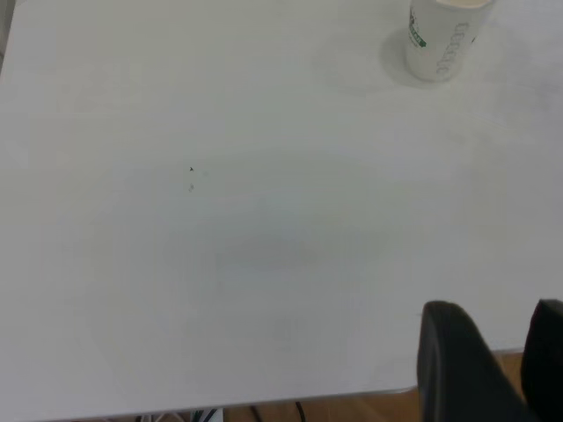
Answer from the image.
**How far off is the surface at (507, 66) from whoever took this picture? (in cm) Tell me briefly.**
The estimated depth of the surface at (507, 66) from the camera is 60.0cm.

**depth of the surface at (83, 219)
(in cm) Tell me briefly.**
The camera is separated from the surface at (83, 219) by 53.6cm.

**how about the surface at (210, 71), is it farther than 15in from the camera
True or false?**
True

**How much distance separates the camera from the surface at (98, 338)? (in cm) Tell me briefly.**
The surface at (98, 338) lies at roughly 48.4cm from the camera.

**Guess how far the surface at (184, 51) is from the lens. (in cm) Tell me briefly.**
The distance between the lens and the surface at (184, 51) is 62.6cm.

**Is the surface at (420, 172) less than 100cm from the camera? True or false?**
True

